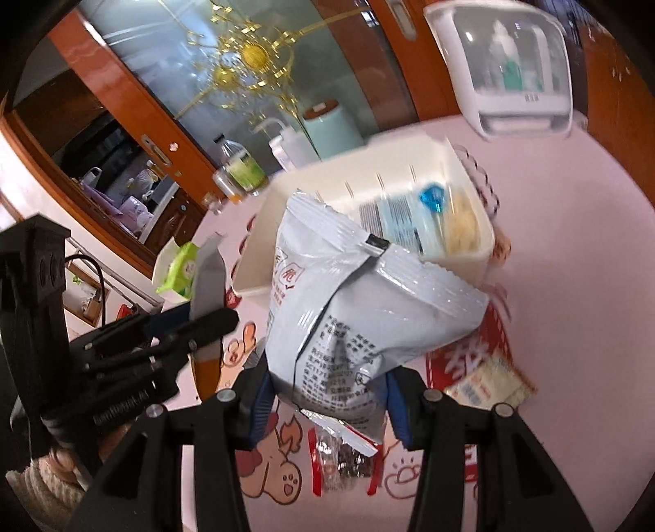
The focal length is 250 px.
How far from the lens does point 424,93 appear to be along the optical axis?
44.1 cm

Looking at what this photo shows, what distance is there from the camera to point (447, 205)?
0.279 meters

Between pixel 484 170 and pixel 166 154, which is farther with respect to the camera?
pixel 166 154

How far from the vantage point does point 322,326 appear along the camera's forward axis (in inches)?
3.13

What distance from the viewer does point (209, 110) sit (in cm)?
51.2

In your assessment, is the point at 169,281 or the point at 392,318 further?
the point at 169,281

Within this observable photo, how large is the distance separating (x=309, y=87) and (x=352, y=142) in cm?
19.2

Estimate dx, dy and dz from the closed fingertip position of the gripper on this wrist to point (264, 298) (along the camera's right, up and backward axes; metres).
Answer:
(-0.081, 0.016, -0.175)

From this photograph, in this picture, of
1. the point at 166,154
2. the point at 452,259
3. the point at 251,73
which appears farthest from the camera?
the point at 166,154

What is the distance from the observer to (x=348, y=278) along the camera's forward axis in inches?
3.12

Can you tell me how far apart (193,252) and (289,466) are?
0.496 m

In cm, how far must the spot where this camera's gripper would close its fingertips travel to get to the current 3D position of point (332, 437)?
17.5

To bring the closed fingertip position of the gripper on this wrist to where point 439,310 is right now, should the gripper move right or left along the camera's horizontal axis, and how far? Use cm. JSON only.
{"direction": "right", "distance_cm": 3.5}

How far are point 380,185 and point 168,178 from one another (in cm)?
165.6

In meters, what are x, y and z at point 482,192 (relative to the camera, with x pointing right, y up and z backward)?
(0.240, 0.140, -0.318)

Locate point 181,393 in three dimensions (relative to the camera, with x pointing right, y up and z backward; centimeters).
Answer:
(-27.5, -20.9, -37.8)

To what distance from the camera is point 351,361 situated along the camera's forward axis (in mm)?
81

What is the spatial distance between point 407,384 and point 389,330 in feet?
0.081

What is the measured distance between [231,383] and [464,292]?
36.3 cm

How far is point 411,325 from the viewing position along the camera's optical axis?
0.245 feet

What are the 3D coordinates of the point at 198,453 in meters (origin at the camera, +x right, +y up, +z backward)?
(-0.034, -0.045, -0.048)

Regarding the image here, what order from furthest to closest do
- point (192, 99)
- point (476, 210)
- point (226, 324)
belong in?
point (192, 99) → point (476, 210) → point (226, 324)

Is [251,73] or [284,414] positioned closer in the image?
[284,414]

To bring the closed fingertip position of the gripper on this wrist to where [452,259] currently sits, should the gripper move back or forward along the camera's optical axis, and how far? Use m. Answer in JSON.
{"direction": "forward", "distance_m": 0.068}

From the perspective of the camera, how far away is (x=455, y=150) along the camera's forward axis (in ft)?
1.283

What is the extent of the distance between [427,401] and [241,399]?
6.2 cm

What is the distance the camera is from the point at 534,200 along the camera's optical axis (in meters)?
0.266
